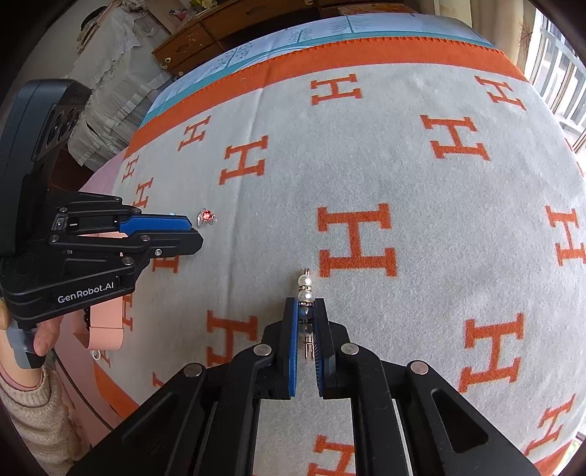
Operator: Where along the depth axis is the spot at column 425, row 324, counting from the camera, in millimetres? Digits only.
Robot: 107
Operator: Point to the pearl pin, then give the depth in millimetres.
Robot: column 304, row 289, 127 mm
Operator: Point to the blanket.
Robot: column 421, row 175
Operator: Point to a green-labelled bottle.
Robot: No green-labelled bottle in view
